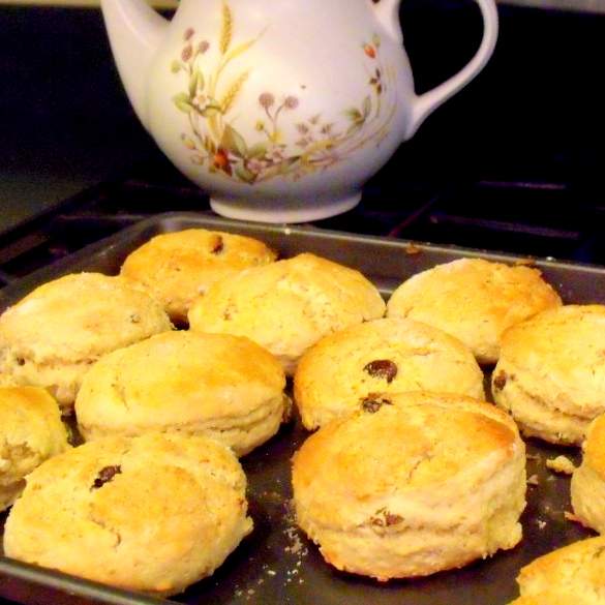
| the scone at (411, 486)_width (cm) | 6.3 |
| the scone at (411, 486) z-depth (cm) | 39.8 |
